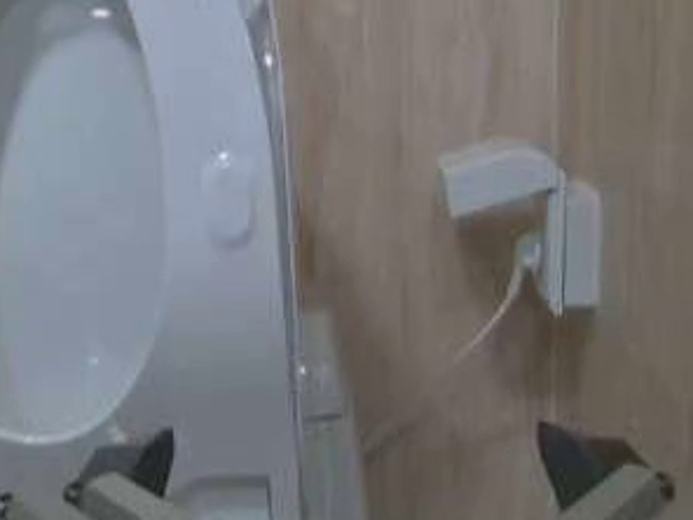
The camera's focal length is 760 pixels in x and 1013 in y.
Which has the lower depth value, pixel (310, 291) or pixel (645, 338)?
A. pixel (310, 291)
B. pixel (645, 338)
B
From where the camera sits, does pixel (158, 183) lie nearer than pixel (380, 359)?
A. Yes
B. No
A
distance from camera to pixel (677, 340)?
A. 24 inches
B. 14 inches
A
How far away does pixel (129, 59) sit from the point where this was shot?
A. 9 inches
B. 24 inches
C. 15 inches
B
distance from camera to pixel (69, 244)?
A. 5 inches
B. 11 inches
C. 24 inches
C
